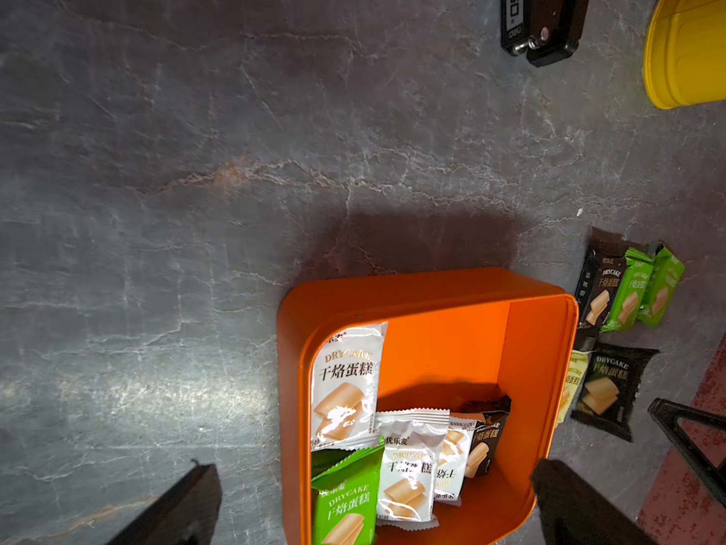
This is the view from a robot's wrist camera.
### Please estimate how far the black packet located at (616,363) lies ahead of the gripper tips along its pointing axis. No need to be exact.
0.19 m.

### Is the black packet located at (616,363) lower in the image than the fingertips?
No.

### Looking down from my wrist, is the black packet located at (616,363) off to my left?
No.

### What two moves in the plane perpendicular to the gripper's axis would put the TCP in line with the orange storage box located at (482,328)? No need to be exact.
0.08 m to the right, 0.06 m down.

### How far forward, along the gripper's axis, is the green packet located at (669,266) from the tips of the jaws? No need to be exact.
0.26 m.

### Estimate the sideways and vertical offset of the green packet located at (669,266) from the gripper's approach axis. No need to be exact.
0.30 m to the right, 0.05 m down.

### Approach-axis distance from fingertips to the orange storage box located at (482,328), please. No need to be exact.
0.16 m.

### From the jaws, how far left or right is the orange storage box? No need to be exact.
0.08 m to the right.

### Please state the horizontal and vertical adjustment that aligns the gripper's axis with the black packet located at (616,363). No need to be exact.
0.23 m to the right, 0.11 m down.

